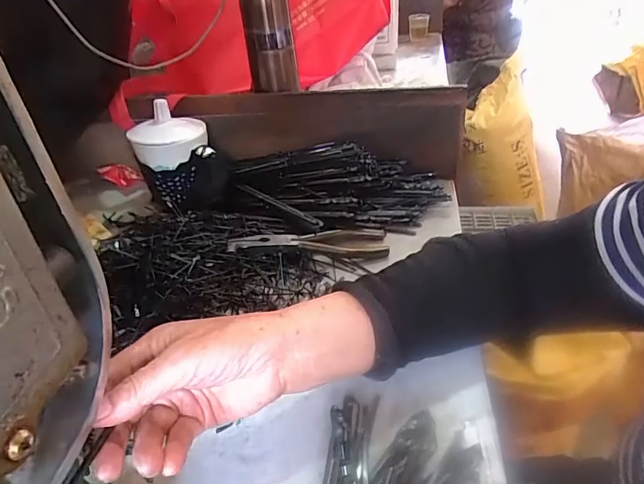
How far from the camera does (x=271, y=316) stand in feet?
0.922

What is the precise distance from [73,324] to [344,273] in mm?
292

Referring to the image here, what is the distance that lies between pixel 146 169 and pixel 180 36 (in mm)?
269

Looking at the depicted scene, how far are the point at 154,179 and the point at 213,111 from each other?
13.8 centimetres

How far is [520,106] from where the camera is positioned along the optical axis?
1.490 meters

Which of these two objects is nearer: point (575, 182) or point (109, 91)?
point (109, 91)

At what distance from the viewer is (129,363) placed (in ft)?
0.898

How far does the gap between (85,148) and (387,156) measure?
1.382 feet

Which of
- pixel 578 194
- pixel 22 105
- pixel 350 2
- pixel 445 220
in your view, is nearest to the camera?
pixel 22 105

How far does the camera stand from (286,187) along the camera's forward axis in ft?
1.789

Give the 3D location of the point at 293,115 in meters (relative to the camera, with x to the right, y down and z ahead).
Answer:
(-0.036, -0.163, 0.590)

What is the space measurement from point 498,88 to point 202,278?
55.90 inches

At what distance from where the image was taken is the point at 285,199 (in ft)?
1.755

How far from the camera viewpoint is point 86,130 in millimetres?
634

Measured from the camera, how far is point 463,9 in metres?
1.777

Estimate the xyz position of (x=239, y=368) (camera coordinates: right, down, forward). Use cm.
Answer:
(-4.7, 7.2, 25.9)

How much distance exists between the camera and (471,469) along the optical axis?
0.278 metres

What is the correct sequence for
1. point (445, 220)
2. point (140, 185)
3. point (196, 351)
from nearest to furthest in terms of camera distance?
point (196, 351), point (445, 220), point (140, 185)

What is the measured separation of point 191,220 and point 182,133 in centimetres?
10.6

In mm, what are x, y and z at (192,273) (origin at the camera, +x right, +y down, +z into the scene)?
(-120, 30, 422)

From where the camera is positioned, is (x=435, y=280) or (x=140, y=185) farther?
(x=140, y=185)

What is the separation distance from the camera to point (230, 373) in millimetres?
258

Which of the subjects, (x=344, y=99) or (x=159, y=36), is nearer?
(x=344, y=99)
